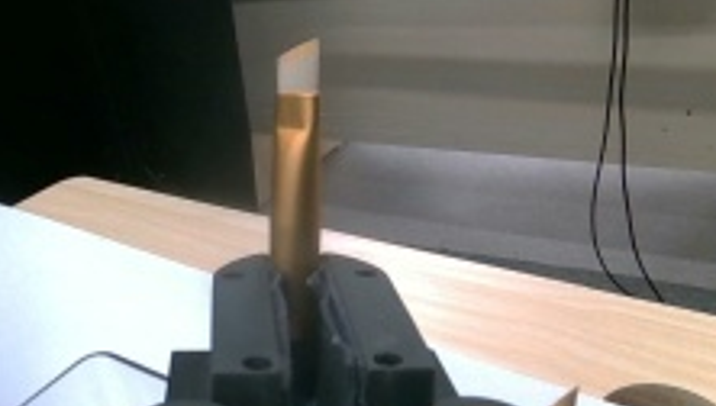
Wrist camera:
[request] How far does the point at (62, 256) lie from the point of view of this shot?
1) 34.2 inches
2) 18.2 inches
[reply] 2
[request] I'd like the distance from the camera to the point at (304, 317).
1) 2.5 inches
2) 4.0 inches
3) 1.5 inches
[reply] 2
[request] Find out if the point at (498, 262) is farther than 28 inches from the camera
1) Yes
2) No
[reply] 1
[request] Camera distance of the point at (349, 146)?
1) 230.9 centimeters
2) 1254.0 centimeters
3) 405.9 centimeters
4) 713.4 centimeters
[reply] 1
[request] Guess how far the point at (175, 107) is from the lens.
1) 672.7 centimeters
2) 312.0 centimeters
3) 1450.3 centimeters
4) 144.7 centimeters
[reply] 4
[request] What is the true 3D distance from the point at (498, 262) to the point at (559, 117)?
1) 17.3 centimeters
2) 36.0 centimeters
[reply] 2
